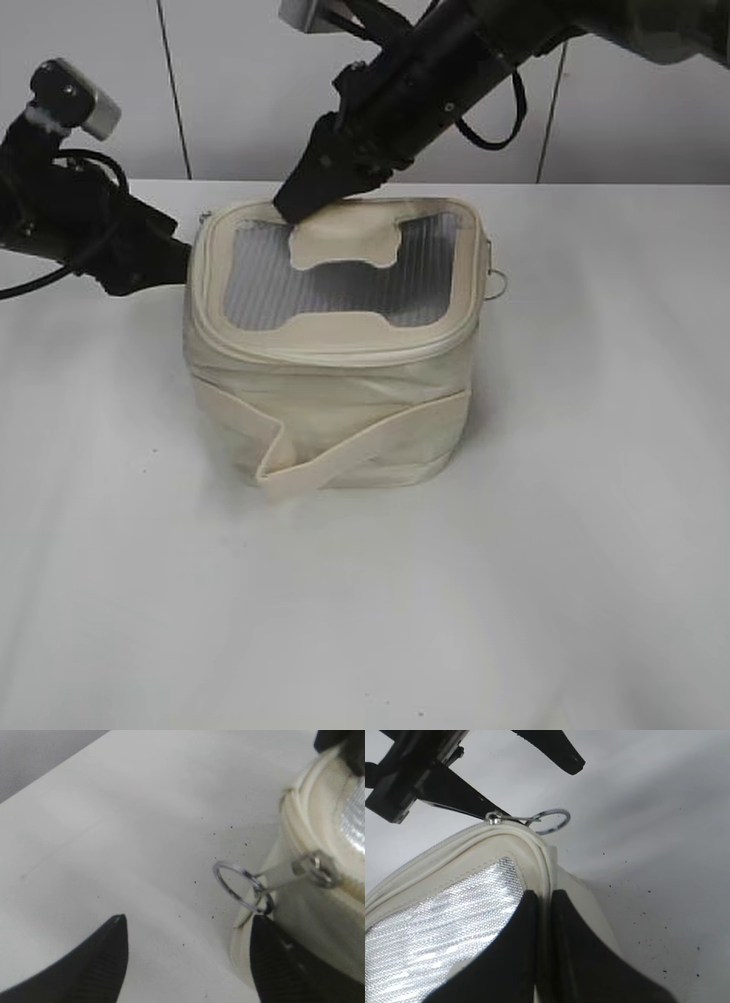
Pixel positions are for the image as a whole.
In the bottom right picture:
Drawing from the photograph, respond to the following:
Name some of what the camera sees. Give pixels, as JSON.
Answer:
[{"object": "zipper", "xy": [495, 818]}]

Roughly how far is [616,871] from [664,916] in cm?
4.9

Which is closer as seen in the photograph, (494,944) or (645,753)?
(494,944)

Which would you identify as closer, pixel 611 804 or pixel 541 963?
pixel 541 963

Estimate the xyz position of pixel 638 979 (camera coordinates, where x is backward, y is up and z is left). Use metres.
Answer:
(-0.062, -0.027, -0.020)

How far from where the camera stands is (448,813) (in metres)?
0.321

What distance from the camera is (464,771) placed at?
1.090 feet

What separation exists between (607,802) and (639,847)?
51 millimetres

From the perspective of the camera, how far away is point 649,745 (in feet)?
0.827

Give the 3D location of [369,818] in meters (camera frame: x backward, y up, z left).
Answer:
(-0.372, 0.049, 0.237)

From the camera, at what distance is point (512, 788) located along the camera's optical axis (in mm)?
296

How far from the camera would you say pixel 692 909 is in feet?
0.652

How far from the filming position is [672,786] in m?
0.232

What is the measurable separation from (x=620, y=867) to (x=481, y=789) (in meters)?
0.180

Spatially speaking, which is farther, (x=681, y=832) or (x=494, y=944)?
(x=681, y=832)

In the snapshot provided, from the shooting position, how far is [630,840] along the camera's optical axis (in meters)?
0.231

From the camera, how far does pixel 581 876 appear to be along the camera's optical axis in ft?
0.776

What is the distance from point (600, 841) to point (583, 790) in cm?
5.6
